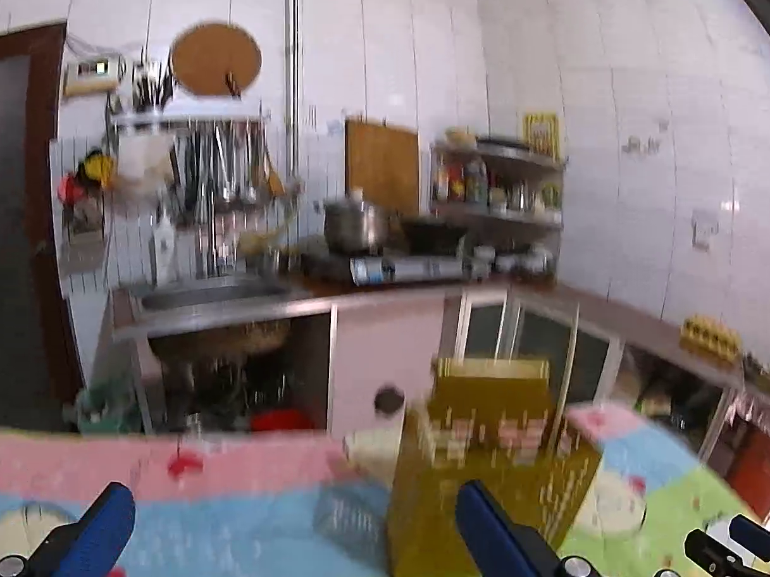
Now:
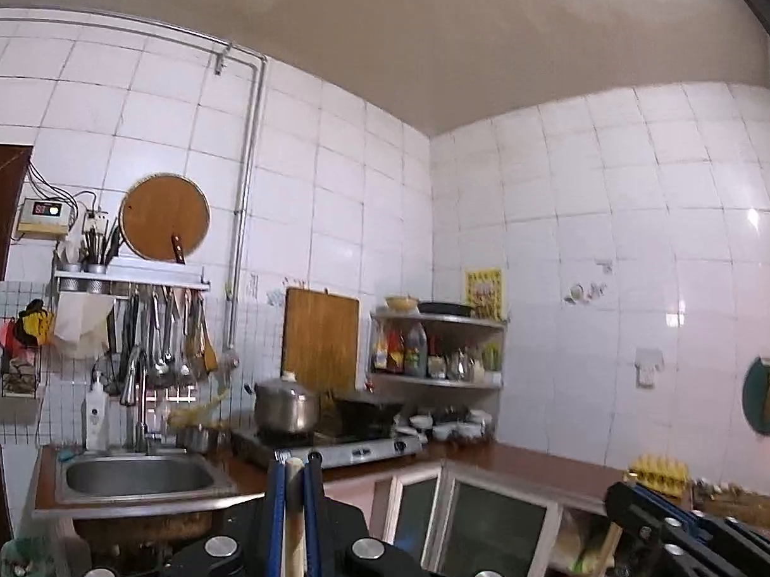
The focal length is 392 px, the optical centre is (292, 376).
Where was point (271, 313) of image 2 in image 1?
[332, 143]
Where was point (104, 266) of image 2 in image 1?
[160, 109]
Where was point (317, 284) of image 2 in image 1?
[375, 116]
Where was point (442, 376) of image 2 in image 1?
[504, 207]
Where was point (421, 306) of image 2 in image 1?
[480, 142]
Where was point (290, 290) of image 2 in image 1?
[349, 122]
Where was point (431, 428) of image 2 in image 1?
[494, 259]
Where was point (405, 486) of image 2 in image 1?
[474, 308]
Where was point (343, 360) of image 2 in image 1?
[405, 189]
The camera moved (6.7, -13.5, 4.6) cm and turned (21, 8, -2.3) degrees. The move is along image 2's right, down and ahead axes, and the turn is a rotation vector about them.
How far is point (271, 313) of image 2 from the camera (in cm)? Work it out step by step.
Same point in image 1: (332, 143)
Lens distortion: too large to triangulate
Depth by eye ~ 170.1 cm
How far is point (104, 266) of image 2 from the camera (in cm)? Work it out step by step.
Same point in image 1: (160, 109)
Lens distortion: too large to triangulate
Depth by eye ~ 123.2 cm
